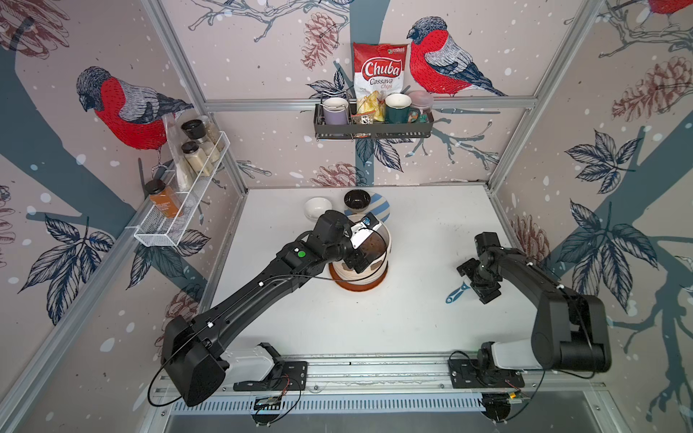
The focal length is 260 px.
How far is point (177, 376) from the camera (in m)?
0.42
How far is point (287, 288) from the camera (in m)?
0.50
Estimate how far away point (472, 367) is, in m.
0.75
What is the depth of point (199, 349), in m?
0.39
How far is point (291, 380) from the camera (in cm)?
73.2
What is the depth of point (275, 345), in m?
0.82
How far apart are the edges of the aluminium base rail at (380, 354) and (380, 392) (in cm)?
9.6
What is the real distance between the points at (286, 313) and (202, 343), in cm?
53.3
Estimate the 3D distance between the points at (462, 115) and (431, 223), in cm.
44.8
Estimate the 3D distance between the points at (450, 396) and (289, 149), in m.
1.03
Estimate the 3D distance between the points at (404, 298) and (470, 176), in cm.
70.8
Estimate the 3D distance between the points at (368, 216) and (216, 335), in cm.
37.8
